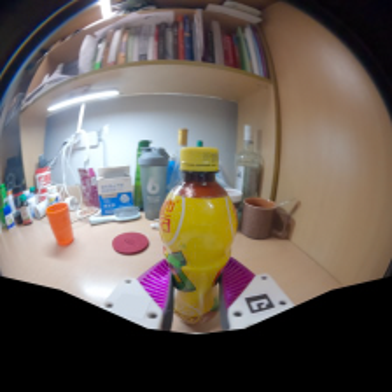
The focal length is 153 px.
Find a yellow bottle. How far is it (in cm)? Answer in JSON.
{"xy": [198, 233], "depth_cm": 8.2}
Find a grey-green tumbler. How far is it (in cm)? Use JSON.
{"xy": [153, 181], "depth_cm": 42.6}
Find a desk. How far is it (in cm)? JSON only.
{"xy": [79, 266], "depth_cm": 20.9}
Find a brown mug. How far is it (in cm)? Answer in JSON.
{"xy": [261, 217], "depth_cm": 36.1}
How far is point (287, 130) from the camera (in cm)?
35.2
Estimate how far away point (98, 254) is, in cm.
26.5
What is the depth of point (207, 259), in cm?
8.8
